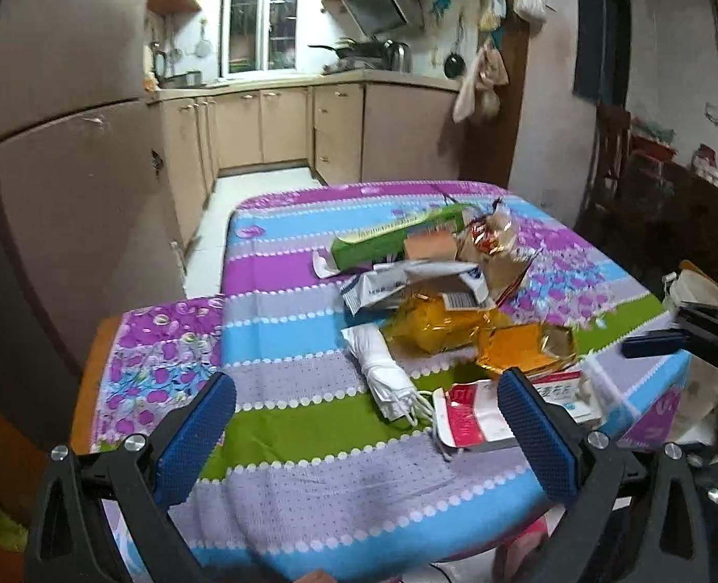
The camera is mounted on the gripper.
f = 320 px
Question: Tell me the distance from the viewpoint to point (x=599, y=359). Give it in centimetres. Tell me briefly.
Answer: Along the camera's viewing axis, point (x=599, y=359) is 25.0 cm out.

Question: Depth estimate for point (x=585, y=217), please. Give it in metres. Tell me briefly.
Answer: Measured from the camera, point (x=585, y=217) is 1.441 m away.

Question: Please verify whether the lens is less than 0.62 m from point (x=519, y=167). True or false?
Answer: False

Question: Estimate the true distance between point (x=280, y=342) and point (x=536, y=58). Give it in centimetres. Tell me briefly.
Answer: Straight-line distance, point (x=280, y=342) to point (x=536, y=58): 140.6 cm.

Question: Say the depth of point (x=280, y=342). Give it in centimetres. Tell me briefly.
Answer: The camera sees point (x=280, y=342) at a depth of 27.2 cm.

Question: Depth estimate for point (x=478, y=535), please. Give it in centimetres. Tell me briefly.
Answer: The distance between the lens and point (x=478, y=535) is 14.2 cm.

